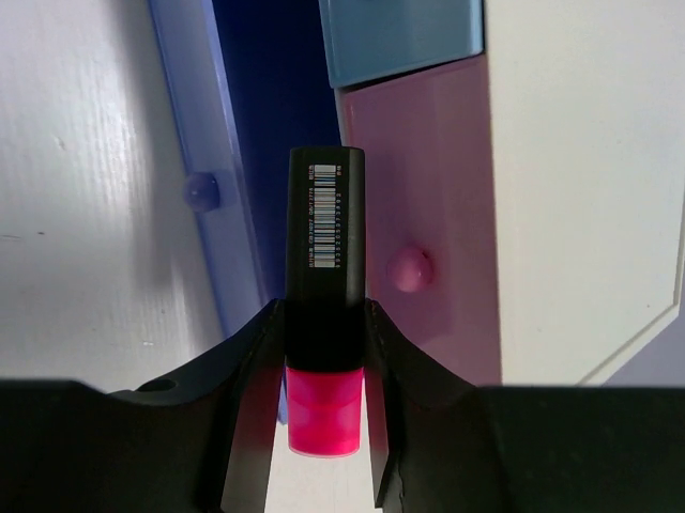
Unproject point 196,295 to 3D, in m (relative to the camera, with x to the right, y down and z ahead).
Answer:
(-0.086, 0.019, 0.246)

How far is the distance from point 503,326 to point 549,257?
35mm

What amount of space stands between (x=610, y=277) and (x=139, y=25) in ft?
0.847

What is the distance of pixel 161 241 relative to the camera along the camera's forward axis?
0.230m

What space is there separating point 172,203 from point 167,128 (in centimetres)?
4.0

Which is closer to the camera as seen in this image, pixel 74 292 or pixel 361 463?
pixel 74 292

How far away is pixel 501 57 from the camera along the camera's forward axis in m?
0.126

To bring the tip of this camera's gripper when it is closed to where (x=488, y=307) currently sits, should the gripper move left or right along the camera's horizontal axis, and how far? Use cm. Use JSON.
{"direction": "right", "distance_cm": 5.9}

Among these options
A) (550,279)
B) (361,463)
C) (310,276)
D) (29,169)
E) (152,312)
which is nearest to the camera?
(310,276)

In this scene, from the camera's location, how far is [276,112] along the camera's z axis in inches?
9.97

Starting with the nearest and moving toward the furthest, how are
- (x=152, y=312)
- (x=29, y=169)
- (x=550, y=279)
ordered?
(x=550, y=279) < (x=29, y=169) < (x=152, y=312)

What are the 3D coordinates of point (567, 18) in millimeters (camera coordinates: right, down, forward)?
(77, -84, 142)

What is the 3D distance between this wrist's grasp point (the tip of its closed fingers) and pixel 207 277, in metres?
0.123

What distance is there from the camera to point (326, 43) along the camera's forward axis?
17.2 centimetres

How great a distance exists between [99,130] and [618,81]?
0.234 m

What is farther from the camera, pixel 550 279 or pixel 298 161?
pixel 550 279

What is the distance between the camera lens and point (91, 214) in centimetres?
20.8

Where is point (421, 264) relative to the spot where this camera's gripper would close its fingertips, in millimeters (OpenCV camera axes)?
(38, -16, 19)

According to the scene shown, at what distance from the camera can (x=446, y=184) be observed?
148 mm

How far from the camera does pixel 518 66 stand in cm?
13.1

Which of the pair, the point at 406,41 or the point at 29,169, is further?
the point at 29,169

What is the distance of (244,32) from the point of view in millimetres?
234

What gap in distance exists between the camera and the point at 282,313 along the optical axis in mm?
129

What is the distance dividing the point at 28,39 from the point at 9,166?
56 millimetres

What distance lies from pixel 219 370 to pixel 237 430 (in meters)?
0.017

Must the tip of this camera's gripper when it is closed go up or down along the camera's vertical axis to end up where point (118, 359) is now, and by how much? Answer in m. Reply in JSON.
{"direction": "down", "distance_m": 0.036}

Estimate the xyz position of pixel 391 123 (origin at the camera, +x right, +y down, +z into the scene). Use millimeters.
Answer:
(19, -54, 161)
